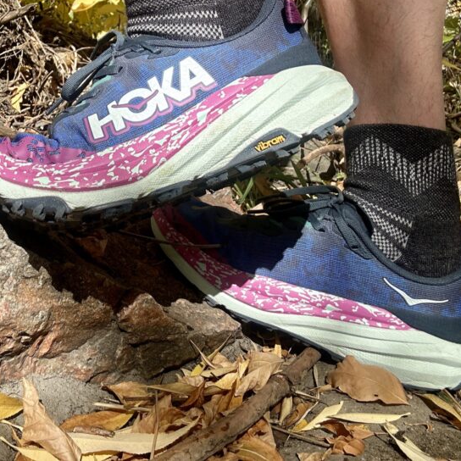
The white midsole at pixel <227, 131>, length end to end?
Approximately 0.264 m.
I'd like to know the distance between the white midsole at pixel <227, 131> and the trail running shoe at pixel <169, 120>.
~0.047 m
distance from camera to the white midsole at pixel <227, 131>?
I'd estimate 0.568 m.
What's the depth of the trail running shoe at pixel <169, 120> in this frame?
0.587 m from the camera.
